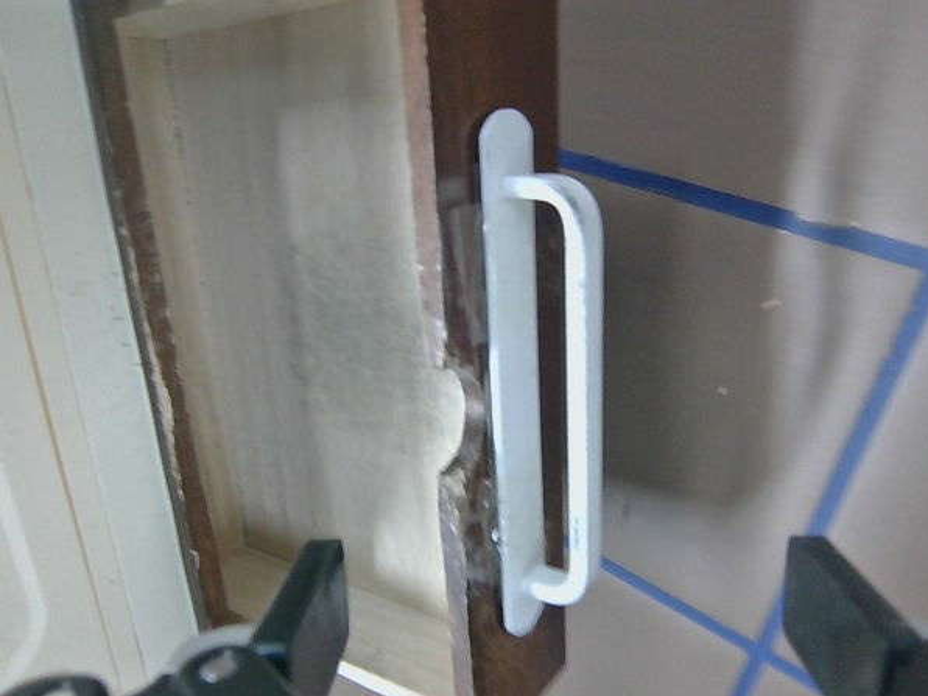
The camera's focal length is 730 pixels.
The handle @ <583, 376> sits 9.0 centimeters from the gripper's fingertips.
